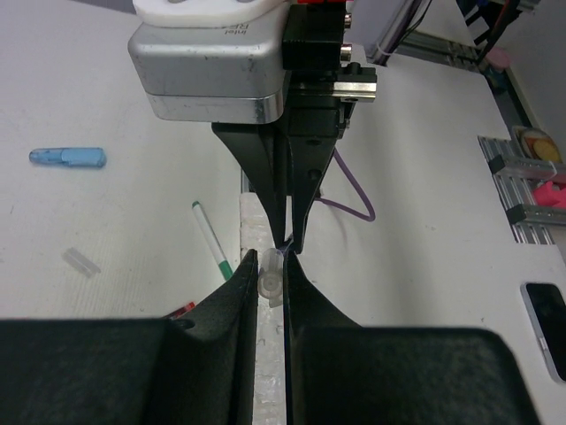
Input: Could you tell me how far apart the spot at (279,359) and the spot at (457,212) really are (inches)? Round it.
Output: roughly 16 inches
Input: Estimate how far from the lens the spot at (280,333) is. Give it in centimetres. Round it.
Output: roughly 42 centimetres
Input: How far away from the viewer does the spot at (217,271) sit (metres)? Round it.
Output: roughly 0.44 metres
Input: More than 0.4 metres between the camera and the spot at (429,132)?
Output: yes
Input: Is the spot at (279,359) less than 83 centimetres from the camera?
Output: yes
